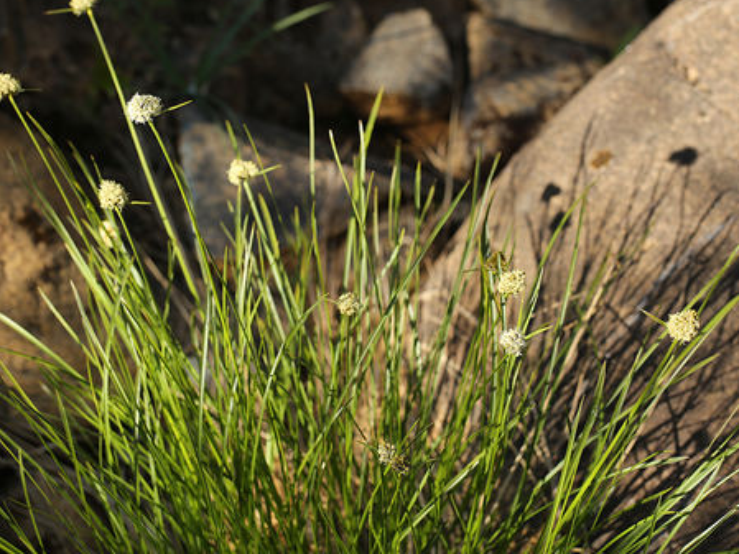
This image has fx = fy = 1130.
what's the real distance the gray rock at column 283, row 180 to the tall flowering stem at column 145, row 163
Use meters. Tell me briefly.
Approximately 0.202 metres.

